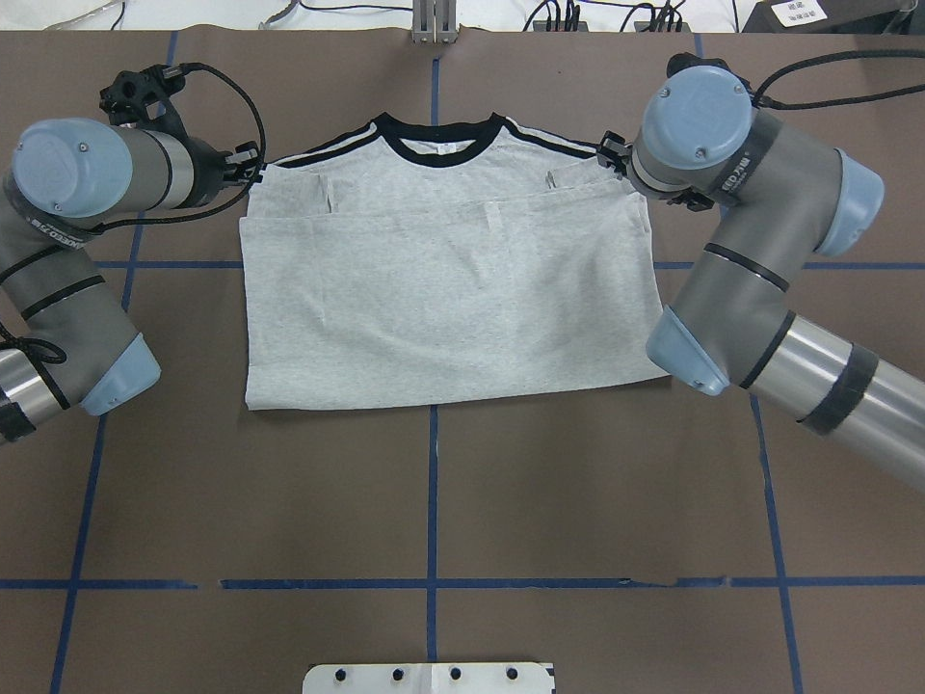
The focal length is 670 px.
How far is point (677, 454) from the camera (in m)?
0.816
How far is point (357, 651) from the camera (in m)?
0.732
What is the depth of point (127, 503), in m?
0.787
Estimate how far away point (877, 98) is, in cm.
101.5
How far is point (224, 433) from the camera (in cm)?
81.8
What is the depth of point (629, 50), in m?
1.030
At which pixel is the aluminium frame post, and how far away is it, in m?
(433, 21), 0.992 m
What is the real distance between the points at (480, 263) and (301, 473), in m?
0.349
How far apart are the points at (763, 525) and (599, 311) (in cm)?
31.6
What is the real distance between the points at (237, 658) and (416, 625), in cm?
19.6
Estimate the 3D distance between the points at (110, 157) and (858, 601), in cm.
87.9
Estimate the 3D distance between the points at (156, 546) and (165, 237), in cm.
40.1
